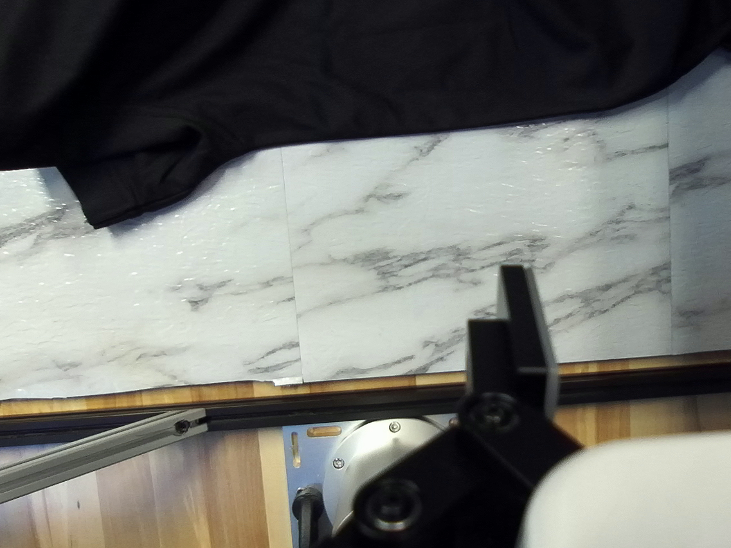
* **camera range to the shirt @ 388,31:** 0.518 metres
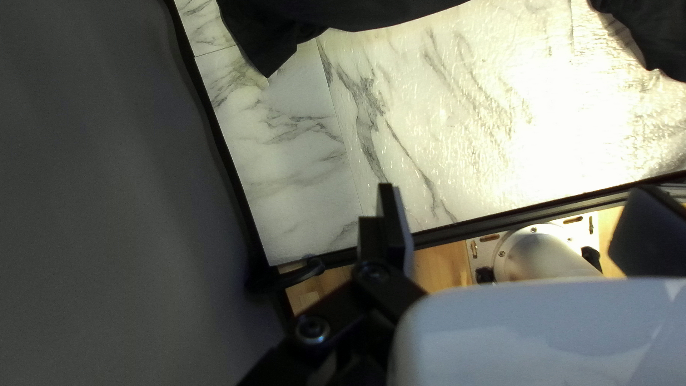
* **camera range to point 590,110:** 0.508 metres
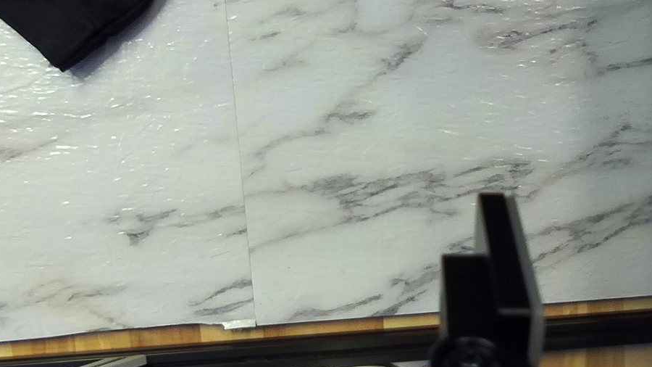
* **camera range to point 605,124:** 0.528 metres
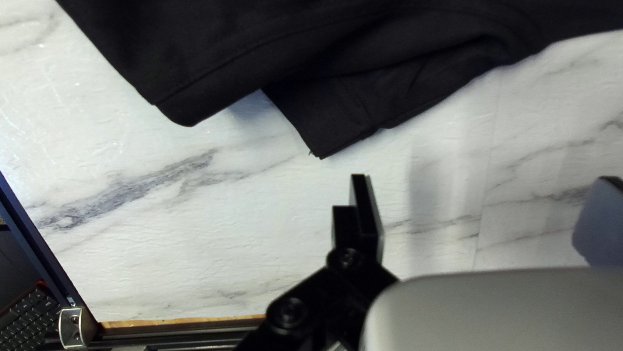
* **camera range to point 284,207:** 0.268 metres
